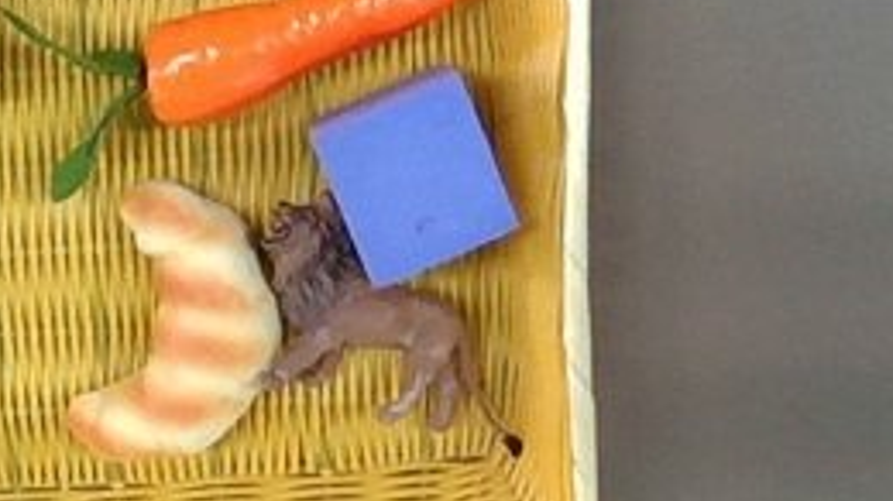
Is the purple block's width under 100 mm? yep
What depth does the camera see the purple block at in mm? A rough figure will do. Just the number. 490
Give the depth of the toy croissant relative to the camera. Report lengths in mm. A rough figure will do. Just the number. 517
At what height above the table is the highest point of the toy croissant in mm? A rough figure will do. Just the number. 42
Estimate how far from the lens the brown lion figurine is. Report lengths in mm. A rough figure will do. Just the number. 523
